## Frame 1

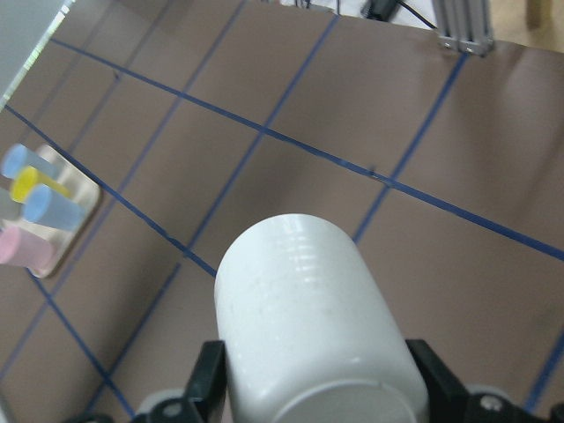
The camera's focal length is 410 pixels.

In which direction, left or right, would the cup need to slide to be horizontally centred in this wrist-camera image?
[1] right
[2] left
1
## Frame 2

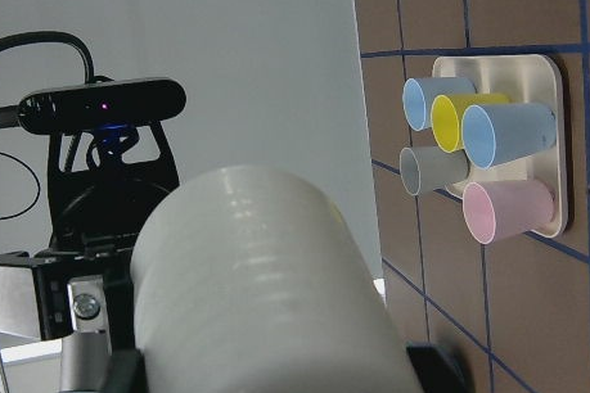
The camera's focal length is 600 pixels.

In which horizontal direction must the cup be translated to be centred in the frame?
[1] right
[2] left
2
